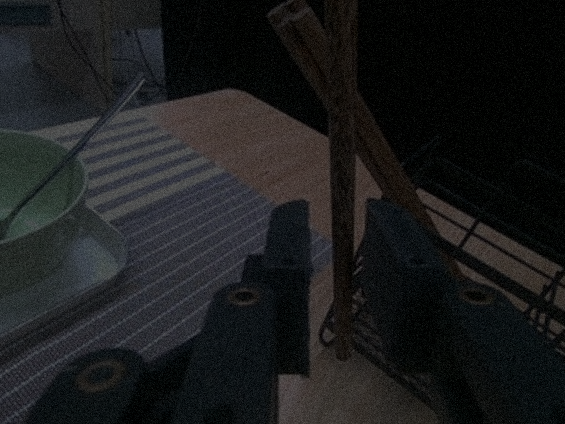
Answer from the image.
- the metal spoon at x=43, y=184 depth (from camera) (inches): 10.4
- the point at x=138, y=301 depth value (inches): 10.7
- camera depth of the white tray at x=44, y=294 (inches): 10.1
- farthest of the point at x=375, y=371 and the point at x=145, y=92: point at x=145, y=92
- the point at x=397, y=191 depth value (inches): 7.0
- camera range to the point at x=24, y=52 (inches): 72.7
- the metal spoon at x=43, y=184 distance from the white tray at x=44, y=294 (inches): 2.8
